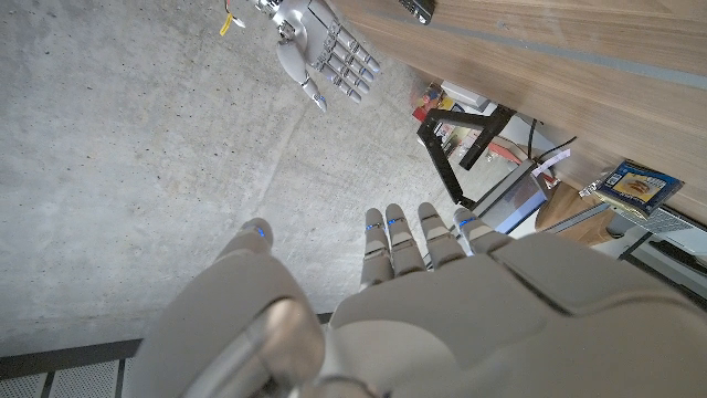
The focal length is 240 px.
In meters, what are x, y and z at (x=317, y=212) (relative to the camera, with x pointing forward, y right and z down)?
(1.249, -0.189, 0.007)

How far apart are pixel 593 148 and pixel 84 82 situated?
1.234 metres

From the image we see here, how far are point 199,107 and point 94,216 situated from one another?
468 millimetres

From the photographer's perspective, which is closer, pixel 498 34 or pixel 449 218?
pixel 498 34

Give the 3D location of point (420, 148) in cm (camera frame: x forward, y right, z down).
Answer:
(135.2, 36.3, -31.7)

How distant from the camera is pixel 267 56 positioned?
77.5 centimetres

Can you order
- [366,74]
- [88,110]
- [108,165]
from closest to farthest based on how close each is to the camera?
[366,74]
[88,110]
[108,165]

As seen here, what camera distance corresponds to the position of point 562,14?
258 mm

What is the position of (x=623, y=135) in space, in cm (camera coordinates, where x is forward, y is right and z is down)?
(38.1, 41.9, -10.8)

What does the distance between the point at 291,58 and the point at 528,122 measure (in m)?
0.647

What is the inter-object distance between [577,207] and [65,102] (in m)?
1.822

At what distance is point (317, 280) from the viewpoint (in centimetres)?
158.4

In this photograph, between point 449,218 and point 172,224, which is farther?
point 449,218

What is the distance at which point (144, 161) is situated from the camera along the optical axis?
77.1 cm

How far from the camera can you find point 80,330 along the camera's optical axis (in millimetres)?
975

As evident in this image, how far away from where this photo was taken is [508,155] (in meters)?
1.095

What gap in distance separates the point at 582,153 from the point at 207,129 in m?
1.087

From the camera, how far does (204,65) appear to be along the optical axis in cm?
71.3

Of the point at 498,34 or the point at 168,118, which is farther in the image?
the point at 168,118

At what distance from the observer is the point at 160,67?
670 millimetres

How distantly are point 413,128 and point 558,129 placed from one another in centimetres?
68.9

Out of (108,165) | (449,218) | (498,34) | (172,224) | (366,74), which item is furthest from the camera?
(449,218)

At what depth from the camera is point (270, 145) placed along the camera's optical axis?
0.933 meters
